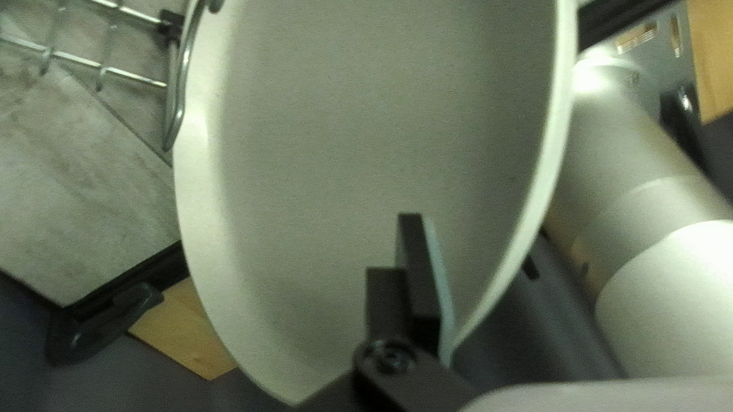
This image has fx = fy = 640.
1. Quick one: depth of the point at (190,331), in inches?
Roughly 21.6 inches from the viewpoint.
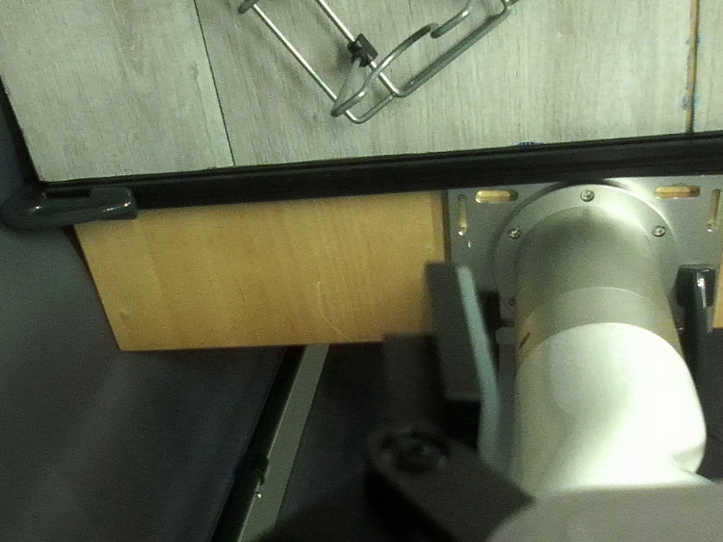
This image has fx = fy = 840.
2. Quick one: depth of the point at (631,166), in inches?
Roughly 21.9 inches from the viewpoint.
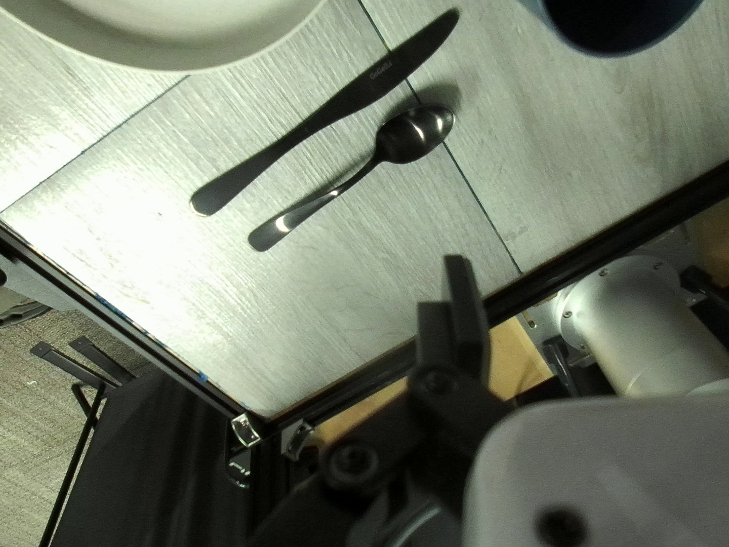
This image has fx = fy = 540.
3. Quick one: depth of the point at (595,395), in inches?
Roughly 23.1 inches from the viewpoint.
